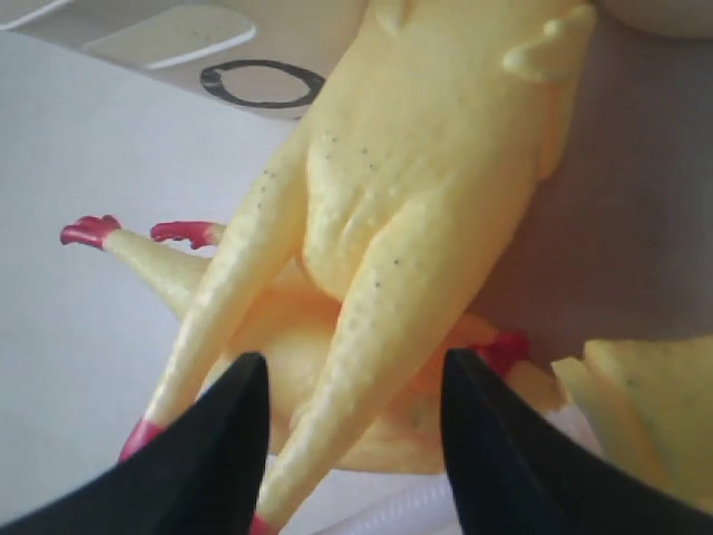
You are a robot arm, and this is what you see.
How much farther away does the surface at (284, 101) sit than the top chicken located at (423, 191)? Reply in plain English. Taking the top chicken located at (423, 191) as the reference, the surface at (284, 101) is farther away by 12.5 centimetres.
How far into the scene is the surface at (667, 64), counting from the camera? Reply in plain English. The surface at (667, 64) lies at roughly 20.0 centimetres from the camera.
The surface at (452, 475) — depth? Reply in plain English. In camera coordinates, the surface at (452, 475) has a depth of 10.9 centimetres.
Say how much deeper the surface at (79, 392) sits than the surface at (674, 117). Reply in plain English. The depth gap between the surface at (674, 117) and the farther surface at (79, 392) is 21.6 centimetres.
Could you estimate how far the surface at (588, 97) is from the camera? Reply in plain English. Relative to the camera, the surface at (588, 97) sits at a depth of 21.5 centimetres.
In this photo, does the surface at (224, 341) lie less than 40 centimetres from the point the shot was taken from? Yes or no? yes
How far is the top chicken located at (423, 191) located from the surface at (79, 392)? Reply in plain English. The distance separating the top chicken located at (423, 191) and the surface at (79, 392) is roughly 36.5 centimetres.
